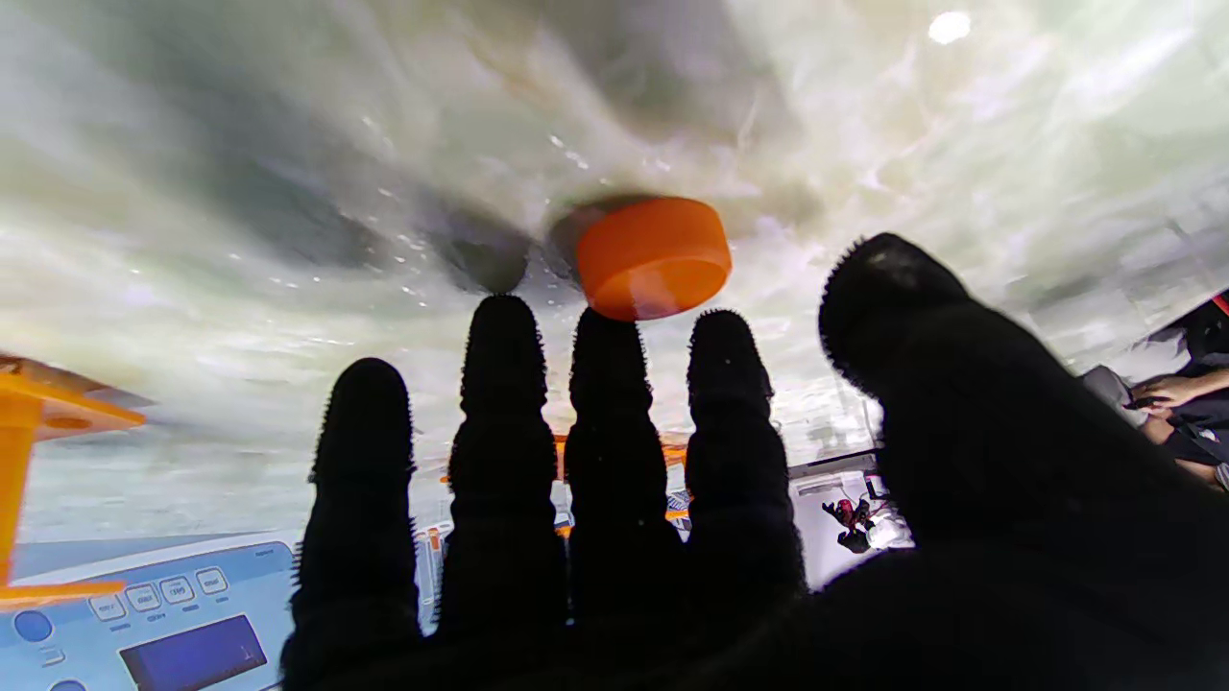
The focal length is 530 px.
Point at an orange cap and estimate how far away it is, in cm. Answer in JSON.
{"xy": [650, 250], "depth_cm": 10.2}
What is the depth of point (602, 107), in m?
0.083
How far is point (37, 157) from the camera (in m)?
0.073
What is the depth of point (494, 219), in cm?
10.5
